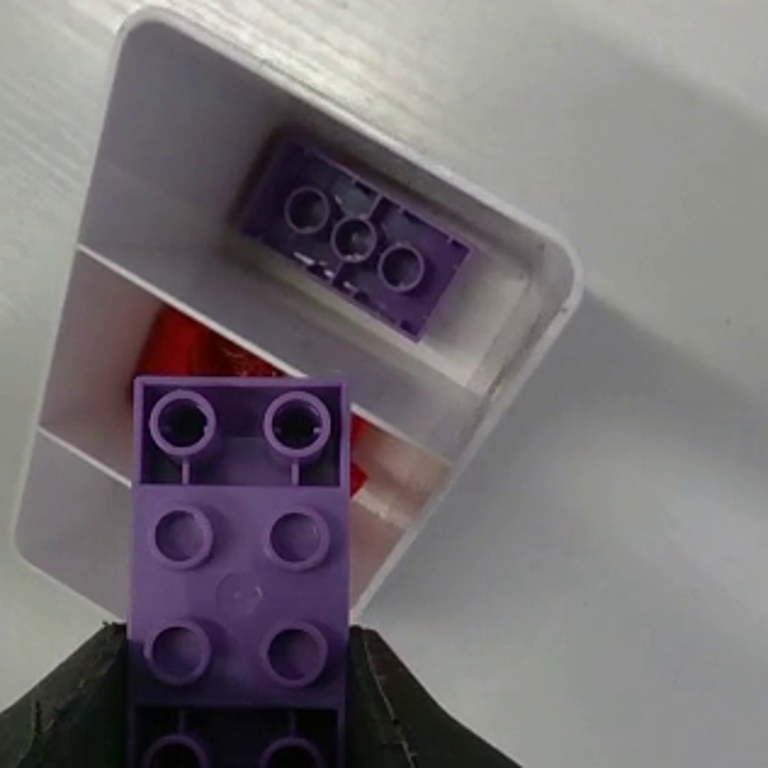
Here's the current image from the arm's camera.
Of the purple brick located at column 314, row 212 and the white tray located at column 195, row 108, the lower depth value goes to the white tray.
